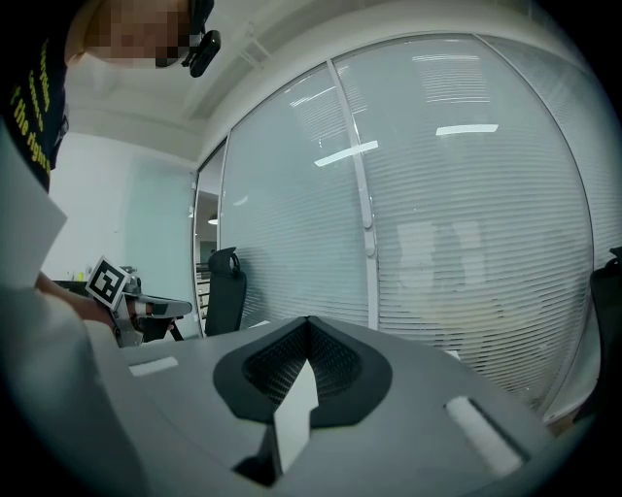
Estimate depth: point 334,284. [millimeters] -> 568 millimeters
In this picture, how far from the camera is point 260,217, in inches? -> 31.8 inches
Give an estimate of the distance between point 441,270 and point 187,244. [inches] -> 91.2 inches
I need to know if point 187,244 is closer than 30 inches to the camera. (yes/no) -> No
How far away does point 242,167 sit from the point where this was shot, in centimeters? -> 95.2 centimeters
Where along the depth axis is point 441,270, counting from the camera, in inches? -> 14.4 inches
